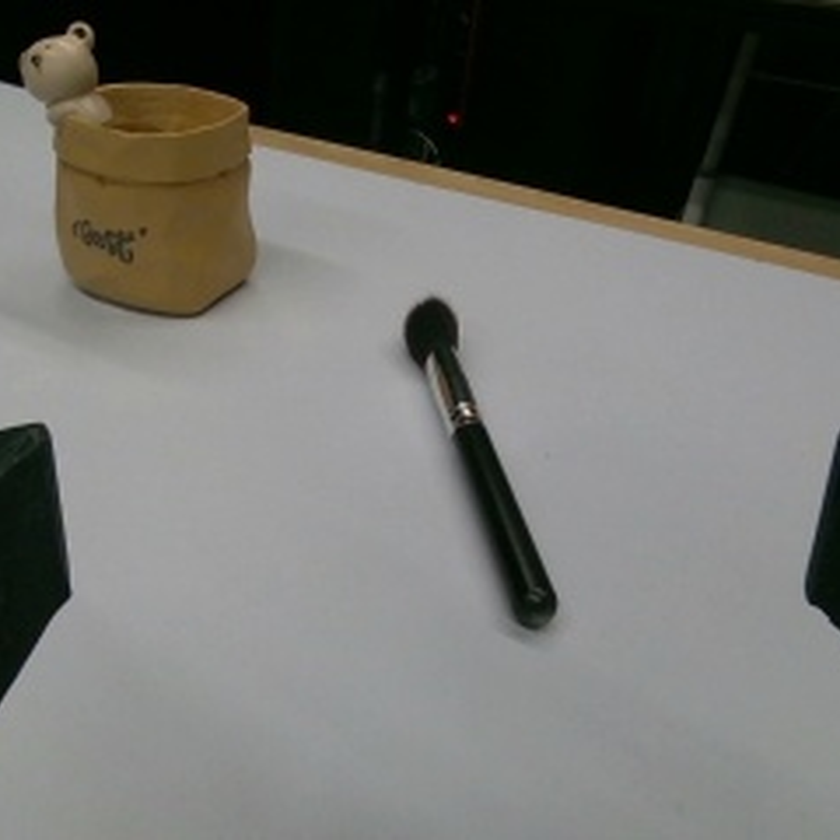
**Find the true width of the cup at pixel (152,194). Tell me briefly.**
Just about 77 mm.

**What is the Euclidean distance between the black brush at pixel (484,463) and the cup at pixel (152,194)? Tell me briefly.**
Roughly 165 mm.

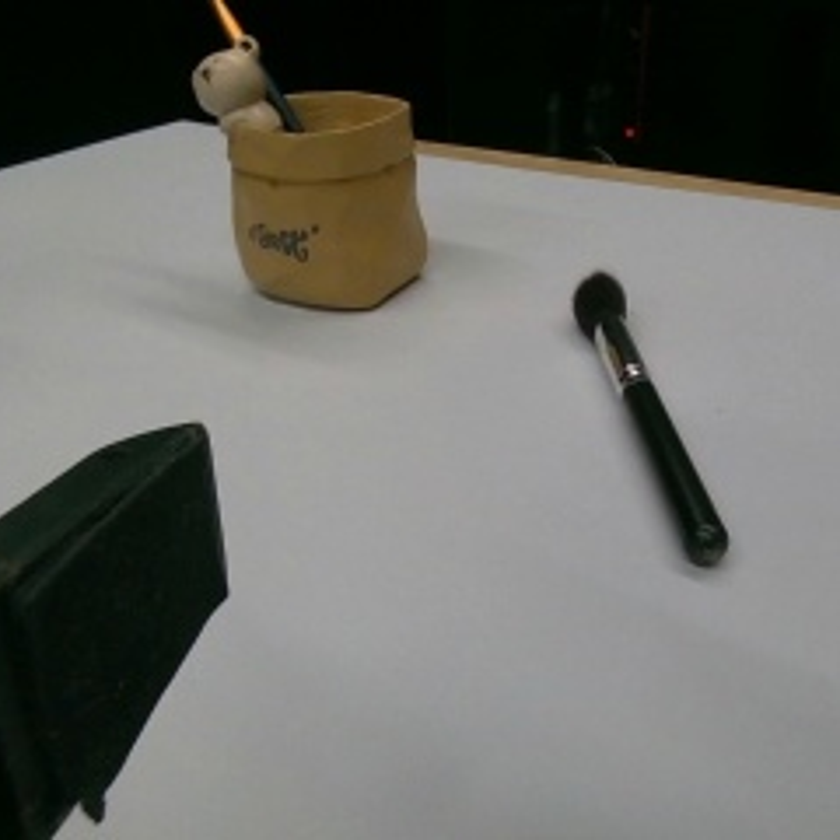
**Find the true width of the holder at pixel (323,201). Tell me briefly.**
Just about 77 mm.

**What is the Euclidean distance between the holder at pixel (323,201) and the brush at pixel (652,425)? Tell me briefly.**
Roughly 166 mm.

